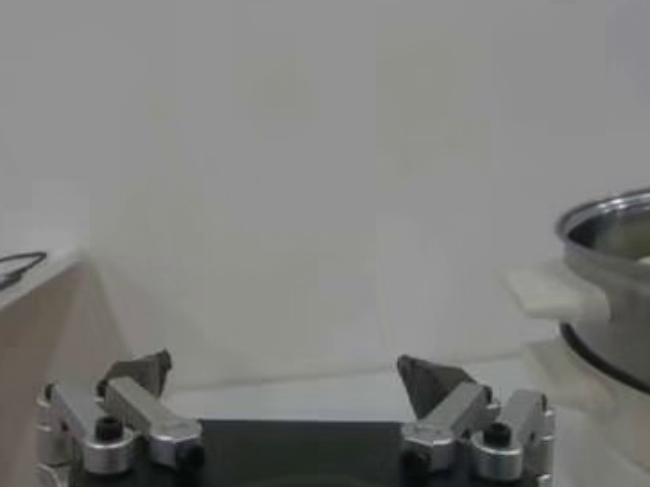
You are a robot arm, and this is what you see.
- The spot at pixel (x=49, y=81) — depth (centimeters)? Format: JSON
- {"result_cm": 68.3}
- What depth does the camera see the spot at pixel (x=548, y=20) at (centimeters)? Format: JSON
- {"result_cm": 64.8}
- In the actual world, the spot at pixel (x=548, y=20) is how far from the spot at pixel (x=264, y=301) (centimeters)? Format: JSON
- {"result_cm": 45.0}
